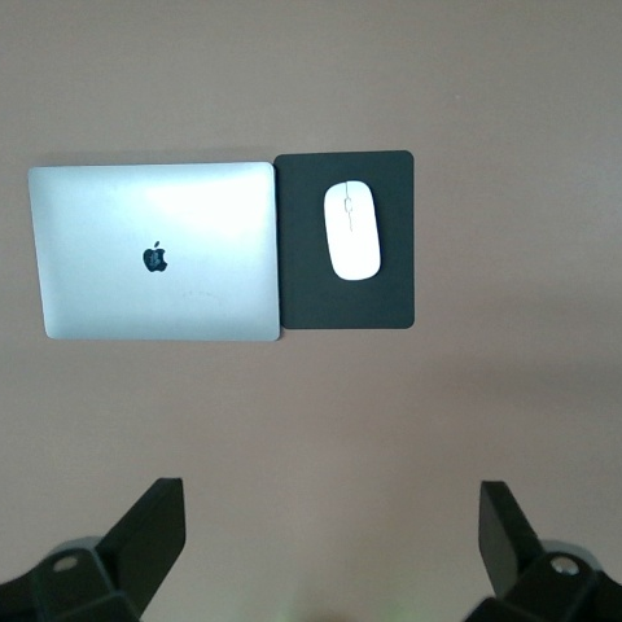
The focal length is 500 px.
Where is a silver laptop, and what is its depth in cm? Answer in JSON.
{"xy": [156, 252], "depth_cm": 60.7}
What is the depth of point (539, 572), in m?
0.104
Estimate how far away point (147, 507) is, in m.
0.129
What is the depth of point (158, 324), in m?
0.624
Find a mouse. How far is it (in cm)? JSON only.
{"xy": [349, 200], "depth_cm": 57.2}
